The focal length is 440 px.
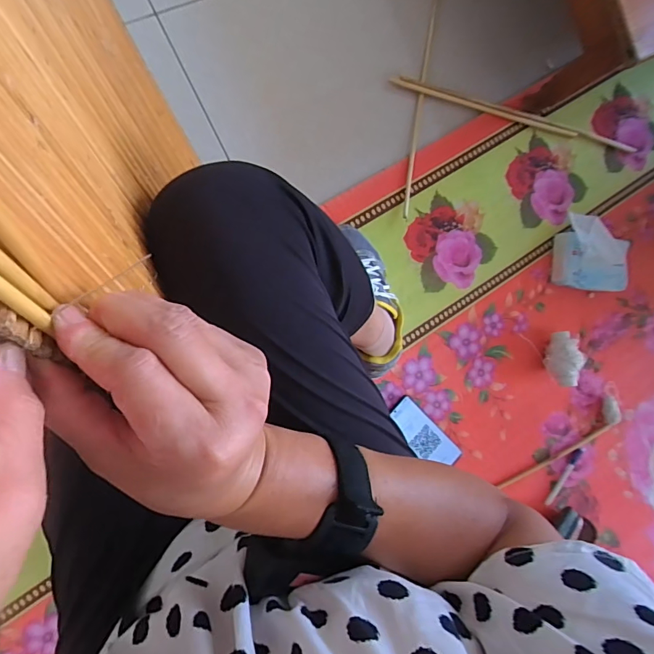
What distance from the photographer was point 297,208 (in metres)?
0.34

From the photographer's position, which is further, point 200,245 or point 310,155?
point 310,155

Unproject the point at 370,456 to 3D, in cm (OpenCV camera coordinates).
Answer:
(2.8, 8.3, 28.2)

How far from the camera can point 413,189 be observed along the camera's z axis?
0.77 m

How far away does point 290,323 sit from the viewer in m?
0.33

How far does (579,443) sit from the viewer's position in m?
1.01

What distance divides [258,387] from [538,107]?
80.6 centimetres

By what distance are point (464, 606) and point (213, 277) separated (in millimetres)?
274

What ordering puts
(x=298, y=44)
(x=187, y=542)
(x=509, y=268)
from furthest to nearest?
(x=509, y=268)
(x=298, y=44)
(x=187, y=542)

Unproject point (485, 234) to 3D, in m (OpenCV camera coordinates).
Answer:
(0.297, -0.174, 0.815)

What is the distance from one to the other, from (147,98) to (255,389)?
0.38 meters

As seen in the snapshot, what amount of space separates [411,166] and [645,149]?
47.2 centimetres

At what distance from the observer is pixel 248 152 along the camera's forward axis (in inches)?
28.21

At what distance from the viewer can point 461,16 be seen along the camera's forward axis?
768 millimetres

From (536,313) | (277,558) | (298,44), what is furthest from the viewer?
(536,313)

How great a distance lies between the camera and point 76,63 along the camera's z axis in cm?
28.3

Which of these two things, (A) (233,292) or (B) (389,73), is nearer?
(A) (233,292)

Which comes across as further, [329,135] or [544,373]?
[544,373]

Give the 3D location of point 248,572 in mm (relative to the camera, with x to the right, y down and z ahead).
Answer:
(-50, 155, 276)

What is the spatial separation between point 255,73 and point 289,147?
128mm

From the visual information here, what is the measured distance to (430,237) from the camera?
0.79 metres

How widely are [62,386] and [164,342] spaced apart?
4.8 centimetres

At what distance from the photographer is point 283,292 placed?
32.6cm
